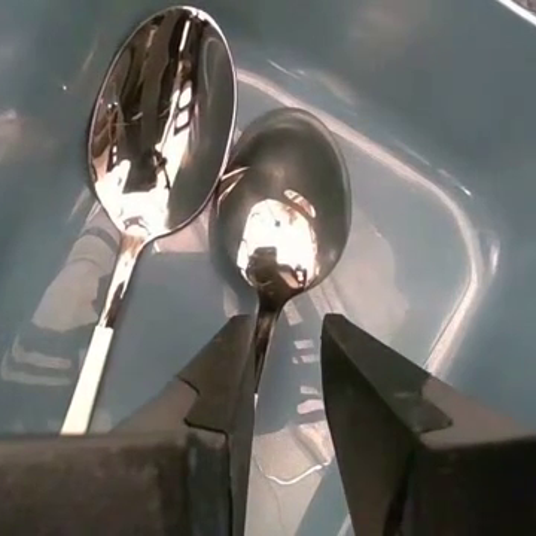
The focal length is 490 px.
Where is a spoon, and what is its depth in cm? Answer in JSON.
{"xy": [283, 203], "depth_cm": 12.3}
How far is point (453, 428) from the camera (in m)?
0.06
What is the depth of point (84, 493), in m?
0.04
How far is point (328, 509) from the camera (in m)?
0.13
